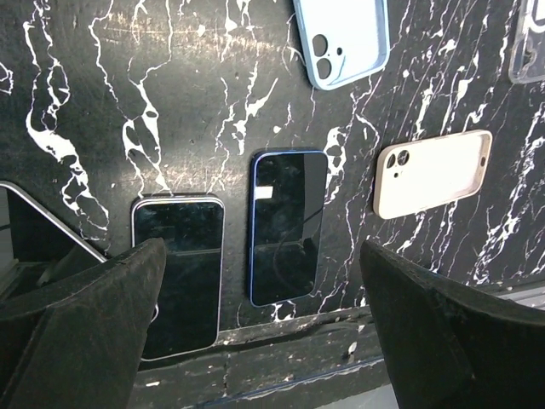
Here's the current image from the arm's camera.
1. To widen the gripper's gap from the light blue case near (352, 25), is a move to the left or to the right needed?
left
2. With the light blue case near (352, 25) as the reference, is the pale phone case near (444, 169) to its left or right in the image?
right
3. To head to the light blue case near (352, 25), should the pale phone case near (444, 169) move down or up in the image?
up
